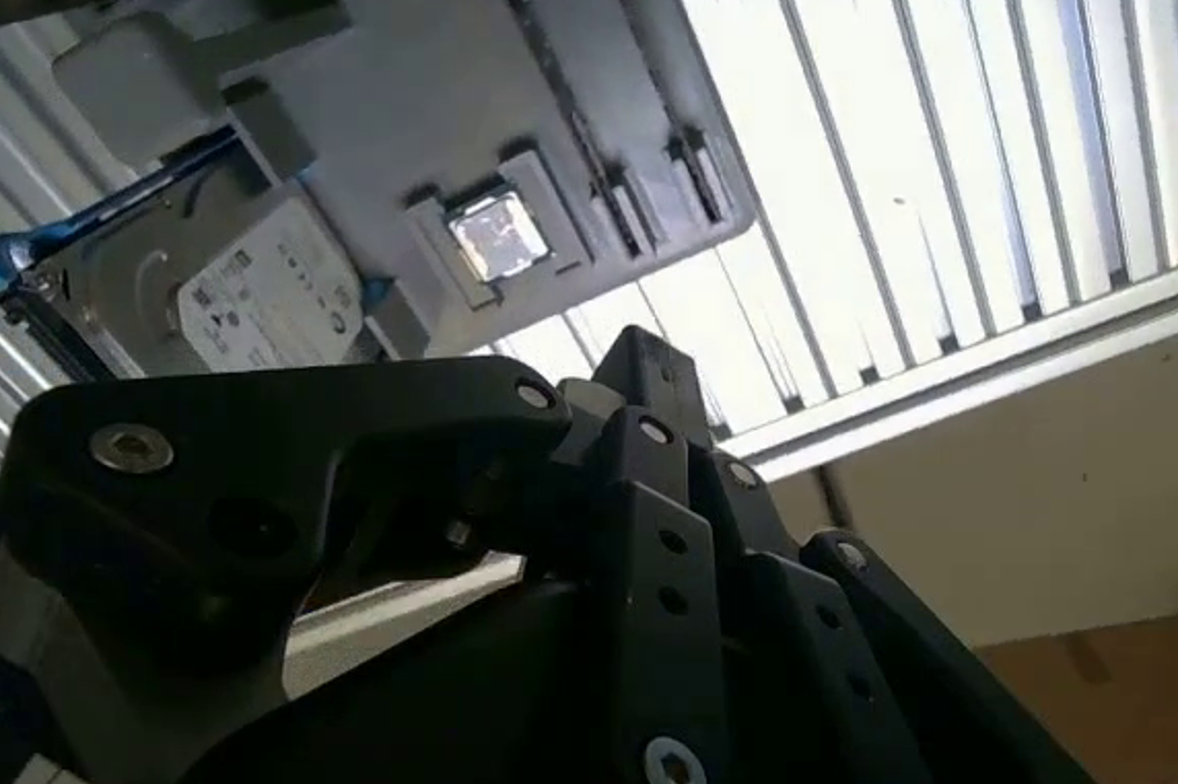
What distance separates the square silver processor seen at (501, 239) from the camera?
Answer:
0.347 meters
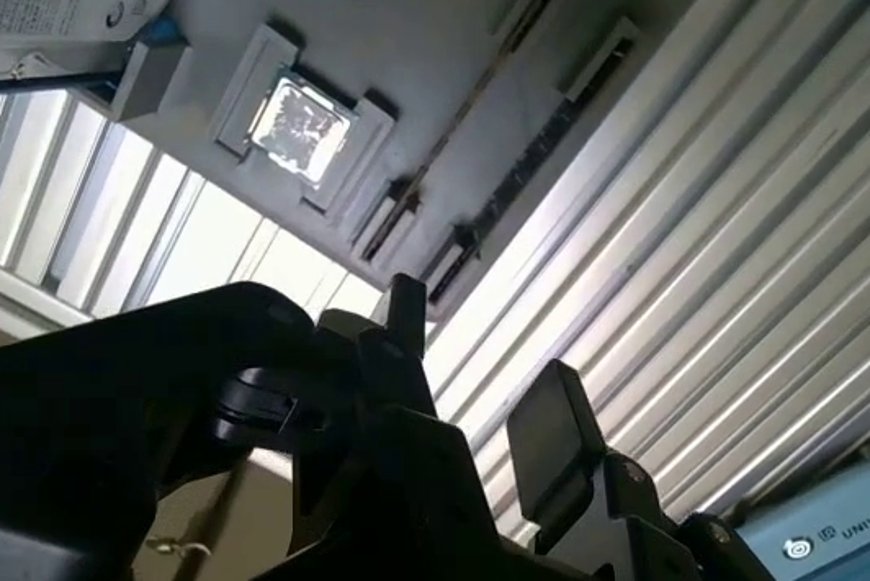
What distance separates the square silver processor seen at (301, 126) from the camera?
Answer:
0.272 meters
